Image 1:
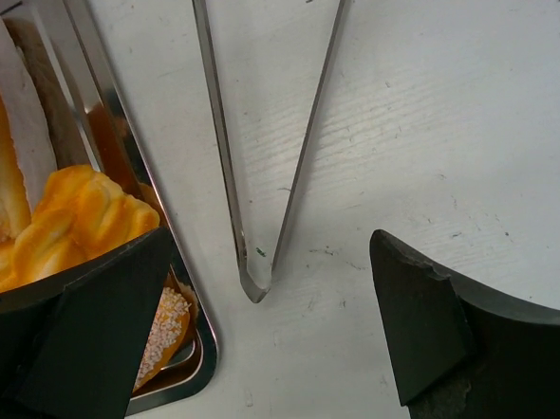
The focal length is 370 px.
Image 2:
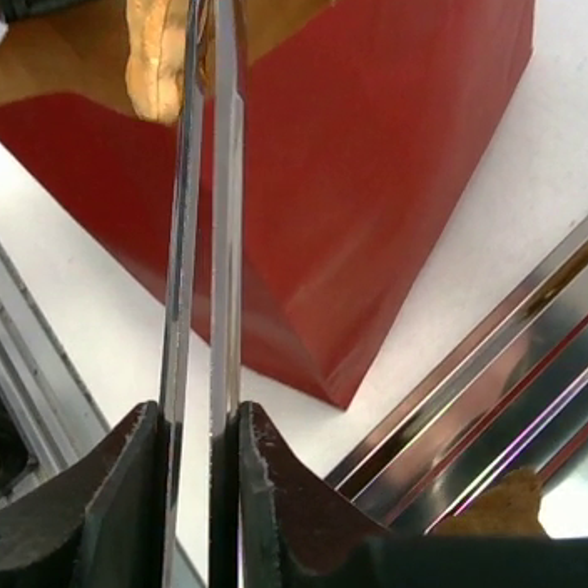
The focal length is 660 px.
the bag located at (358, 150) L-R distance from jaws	right 2.5 inches
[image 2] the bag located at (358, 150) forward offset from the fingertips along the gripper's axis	6.5 inches
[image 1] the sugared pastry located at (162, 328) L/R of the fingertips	left
